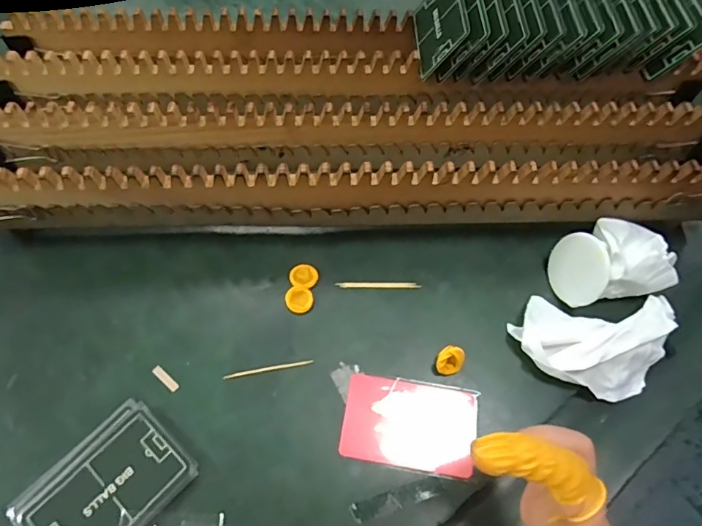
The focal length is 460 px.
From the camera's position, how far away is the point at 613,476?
1.003ft

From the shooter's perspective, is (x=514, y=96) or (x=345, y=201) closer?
(x=345, y=201)

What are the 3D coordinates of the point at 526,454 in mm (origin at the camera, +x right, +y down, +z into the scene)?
(69, 75, 179)

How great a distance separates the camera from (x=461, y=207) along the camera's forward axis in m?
0.343

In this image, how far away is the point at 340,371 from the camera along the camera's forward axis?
324 mm

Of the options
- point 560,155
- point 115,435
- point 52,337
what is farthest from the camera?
point 560,155

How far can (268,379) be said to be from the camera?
12.56 inches

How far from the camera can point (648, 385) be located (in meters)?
0.335

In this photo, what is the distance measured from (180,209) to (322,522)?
0.230 meters

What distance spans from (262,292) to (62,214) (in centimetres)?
15.3

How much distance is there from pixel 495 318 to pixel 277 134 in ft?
0.703

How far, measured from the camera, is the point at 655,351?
0.328m

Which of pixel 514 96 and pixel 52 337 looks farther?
pixel 514 96

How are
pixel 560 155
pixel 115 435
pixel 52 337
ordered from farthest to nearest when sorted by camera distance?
1. pixel 560 155
2. pixel 52 337
3. pixel 115 435

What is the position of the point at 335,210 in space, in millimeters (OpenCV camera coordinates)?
(-11, -38, 337)

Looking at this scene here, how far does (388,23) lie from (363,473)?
0.351m

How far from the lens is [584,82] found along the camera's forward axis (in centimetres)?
37.5

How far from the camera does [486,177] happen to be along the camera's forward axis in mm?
316

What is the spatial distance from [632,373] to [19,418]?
422mm

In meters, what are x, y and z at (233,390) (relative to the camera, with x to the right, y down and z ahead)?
(-0.080, 0.087, 0.315)

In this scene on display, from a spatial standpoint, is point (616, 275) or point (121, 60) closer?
point (616, 275)

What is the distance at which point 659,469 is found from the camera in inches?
39.32

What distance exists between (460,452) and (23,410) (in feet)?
0.942
